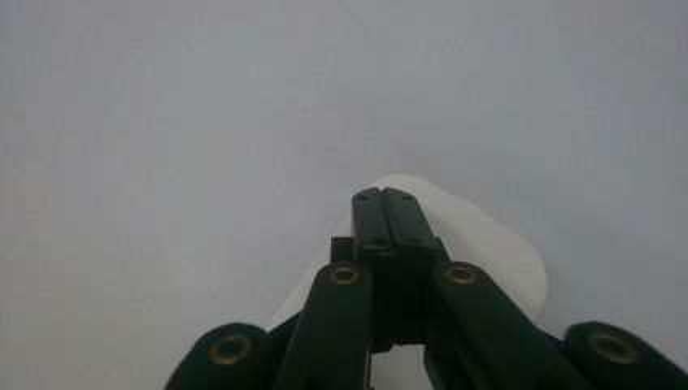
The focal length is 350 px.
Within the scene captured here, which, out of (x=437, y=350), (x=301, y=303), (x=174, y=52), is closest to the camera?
(x=437, y=350)

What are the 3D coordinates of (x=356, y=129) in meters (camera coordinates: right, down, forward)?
(0.006, -0.031, 0.170)

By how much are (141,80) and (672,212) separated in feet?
0.854

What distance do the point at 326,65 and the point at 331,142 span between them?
47 mm

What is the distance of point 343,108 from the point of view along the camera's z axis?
17.5 centimetres

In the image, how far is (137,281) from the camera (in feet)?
0.476

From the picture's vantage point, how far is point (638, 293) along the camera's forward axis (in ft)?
0.457

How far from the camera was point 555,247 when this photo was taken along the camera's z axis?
147 mm

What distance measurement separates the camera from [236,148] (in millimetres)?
168

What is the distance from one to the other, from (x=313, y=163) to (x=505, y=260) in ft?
0.297

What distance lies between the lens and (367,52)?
0.617 ft

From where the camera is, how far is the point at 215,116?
175mm

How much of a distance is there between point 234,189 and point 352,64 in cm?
8.9

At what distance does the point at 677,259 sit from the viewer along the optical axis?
0.473 feet

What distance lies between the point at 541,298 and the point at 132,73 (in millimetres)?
214

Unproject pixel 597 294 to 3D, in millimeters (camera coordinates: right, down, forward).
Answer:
(101, 40, 139)

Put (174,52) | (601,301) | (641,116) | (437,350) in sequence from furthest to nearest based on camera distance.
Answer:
(174,52), (641,116), (601,301), (437,350)

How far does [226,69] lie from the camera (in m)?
0.186

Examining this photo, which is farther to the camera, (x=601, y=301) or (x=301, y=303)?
(x=601, y=301)

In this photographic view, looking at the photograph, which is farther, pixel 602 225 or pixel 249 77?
pixel 249 77

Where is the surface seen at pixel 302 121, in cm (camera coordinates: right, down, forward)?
(-2.0, -3.6, 17.3)

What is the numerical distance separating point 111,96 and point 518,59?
8.40 inches

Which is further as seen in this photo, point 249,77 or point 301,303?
point 249,77
